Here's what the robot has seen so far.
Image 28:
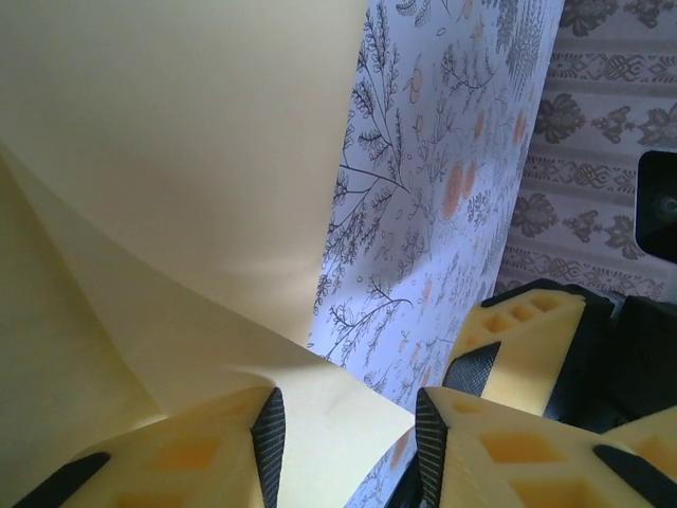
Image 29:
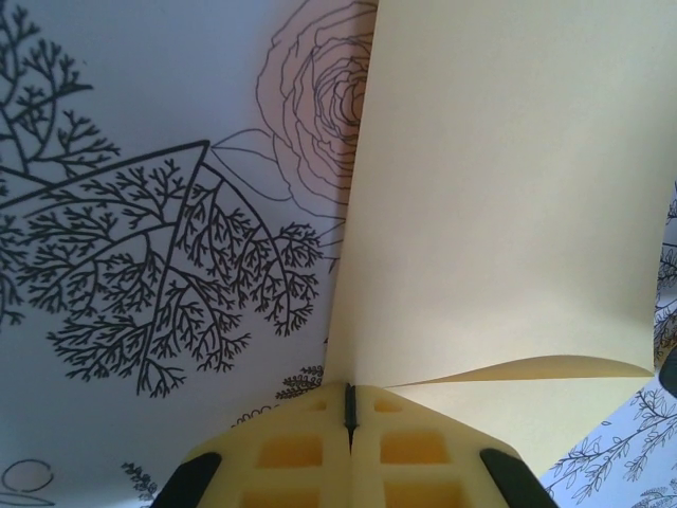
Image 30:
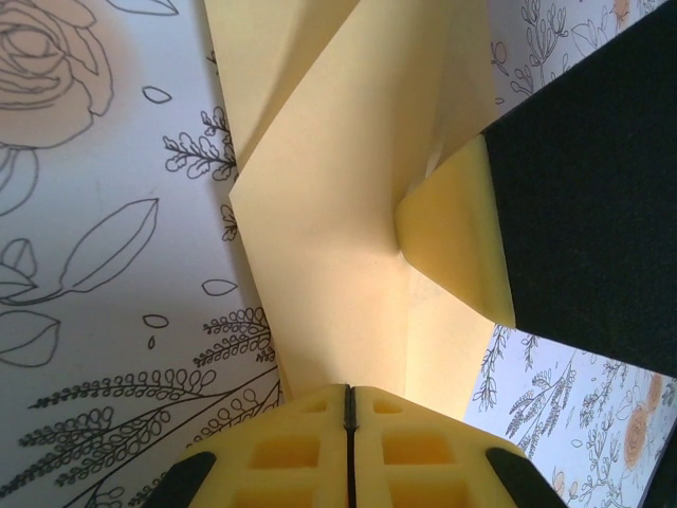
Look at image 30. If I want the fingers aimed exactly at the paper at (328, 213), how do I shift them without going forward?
0.2 inches to the left, 1.5 inches up
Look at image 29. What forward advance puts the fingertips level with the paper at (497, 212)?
0.8 inches
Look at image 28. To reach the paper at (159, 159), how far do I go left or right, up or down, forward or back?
1.4 inches to the left, 2.1 inches up, 0.3 inches forward
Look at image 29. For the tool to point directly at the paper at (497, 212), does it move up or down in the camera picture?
up
